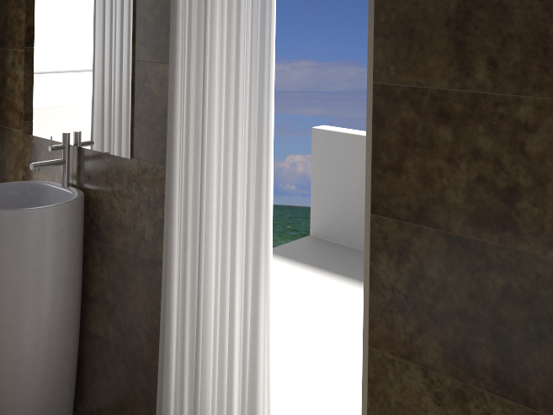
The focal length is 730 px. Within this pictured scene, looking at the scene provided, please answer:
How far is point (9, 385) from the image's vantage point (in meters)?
2.85

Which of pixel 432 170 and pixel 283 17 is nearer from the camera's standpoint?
pixel 432 170

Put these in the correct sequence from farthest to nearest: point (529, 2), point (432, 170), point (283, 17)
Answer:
1. point (283, 17)
2. point (432, 170)
3. point (529, 2)

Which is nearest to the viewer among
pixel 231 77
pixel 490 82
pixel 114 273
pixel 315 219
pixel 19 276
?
pixel 490 82

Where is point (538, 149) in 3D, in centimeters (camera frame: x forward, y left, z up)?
(170, -60, 13)

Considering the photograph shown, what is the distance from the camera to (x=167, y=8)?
2459mm

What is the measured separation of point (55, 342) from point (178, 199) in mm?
769

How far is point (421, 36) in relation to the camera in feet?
6.02

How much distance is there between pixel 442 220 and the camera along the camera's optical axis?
6.27 ft

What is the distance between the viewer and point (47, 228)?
2.70 m

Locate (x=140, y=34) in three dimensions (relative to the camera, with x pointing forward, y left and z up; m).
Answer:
(2.58, 0.50, 0.61)

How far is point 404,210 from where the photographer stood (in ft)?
6.49

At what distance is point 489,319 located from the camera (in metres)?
1.88

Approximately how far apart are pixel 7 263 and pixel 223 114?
0.98m

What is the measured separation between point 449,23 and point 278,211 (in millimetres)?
15612

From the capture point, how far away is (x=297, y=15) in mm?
16170

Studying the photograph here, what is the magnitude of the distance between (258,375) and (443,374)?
0.62 m

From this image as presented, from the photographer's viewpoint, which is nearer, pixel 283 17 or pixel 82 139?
pixel 82 139

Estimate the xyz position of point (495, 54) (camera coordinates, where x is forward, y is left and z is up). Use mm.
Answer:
(1717, -524, 357)

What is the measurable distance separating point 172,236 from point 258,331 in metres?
0.45

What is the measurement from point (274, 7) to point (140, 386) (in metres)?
1.52

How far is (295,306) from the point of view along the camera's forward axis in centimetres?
436

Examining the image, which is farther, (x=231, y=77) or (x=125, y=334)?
(x=125, y=334)
